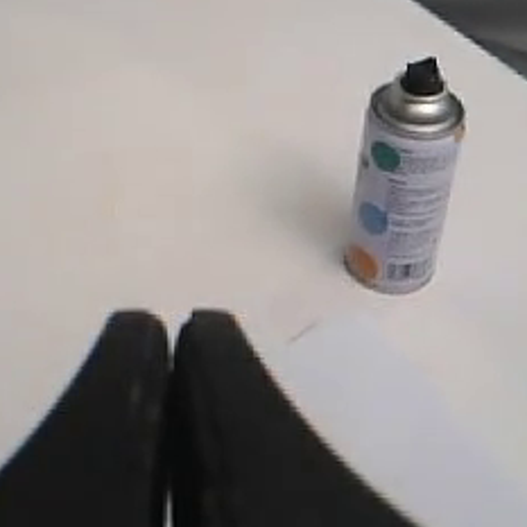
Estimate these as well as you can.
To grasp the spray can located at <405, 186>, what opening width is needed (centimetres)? 5.7 centimeters, roughly.
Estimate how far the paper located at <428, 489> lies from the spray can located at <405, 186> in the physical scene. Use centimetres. I get 17.9 centimeters.
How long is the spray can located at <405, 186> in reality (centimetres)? 16.4 centimeters end to end.
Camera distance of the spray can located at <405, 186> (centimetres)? It's roughly 69.4 centimeters from the lens.
